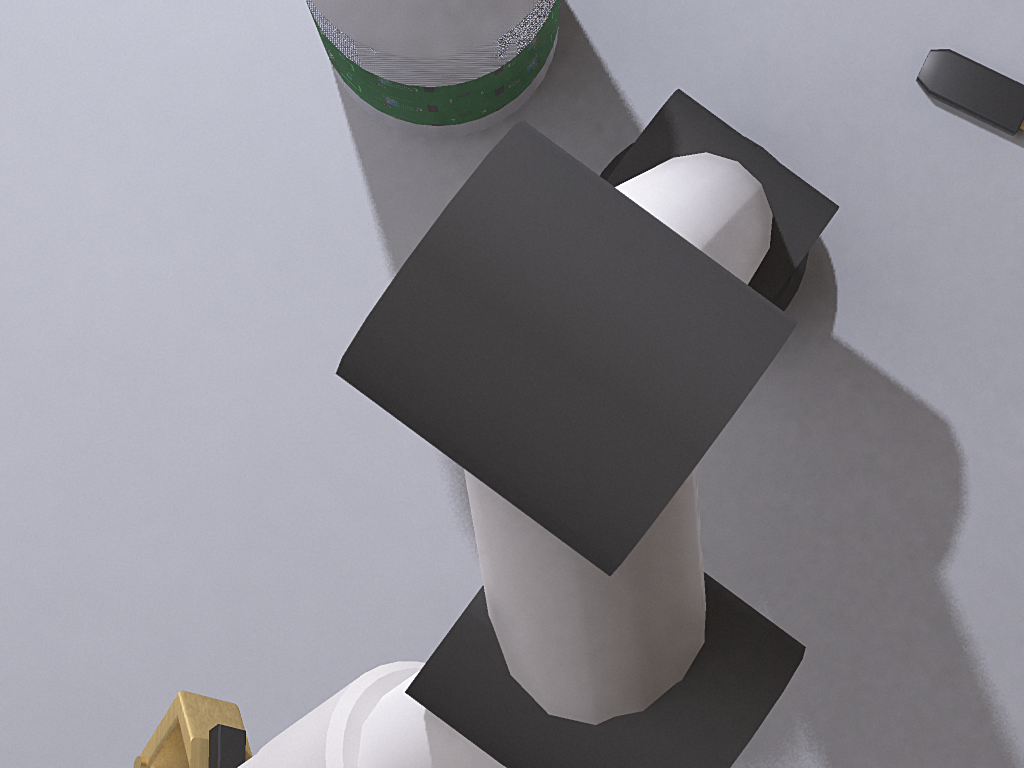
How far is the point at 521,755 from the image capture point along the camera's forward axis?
0.867 metres

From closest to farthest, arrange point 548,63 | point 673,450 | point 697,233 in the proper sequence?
1. point 673,450
2. point 697,233
3. point 548,63

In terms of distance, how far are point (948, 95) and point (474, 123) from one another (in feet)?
0.579

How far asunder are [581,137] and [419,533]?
159 mm

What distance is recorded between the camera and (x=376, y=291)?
4.644 feet

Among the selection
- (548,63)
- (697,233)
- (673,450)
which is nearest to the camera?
(673,450)

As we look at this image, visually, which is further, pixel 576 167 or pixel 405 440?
pixel 405 440

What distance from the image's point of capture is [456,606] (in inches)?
55.53

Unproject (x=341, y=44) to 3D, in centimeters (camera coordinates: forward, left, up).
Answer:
(123.4, 5.5, 11.0)

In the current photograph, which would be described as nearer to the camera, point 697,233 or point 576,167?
point 576,167

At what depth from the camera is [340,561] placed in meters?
1.411

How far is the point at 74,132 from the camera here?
141.9 cm

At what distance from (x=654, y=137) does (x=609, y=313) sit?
0.550 m

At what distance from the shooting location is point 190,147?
141.8 centimetres

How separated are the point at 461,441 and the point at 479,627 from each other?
111 mm

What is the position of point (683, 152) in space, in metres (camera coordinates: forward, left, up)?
(1.284, -0.058, 0.078)

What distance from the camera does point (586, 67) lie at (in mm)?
1419

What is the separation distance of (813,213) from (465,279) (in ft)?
1.849

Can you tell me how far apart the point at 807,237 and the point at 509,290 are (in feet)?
1.823

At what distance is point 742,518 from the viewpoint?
141.1 cm

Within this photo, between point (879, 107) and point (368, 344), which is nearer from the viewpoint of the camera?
point (368, 344)

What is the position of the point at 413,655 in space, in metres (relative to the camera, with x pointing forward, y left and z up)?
(1.410, 0.036, -0.100)

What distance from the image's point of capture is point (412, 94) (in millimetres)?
1287
